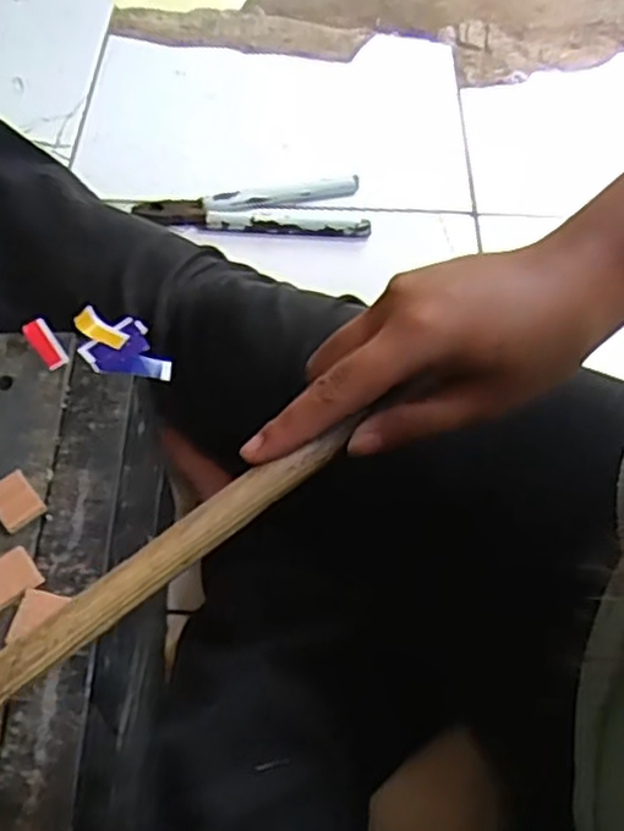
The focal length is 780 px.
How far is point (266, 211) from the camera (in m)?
0.74
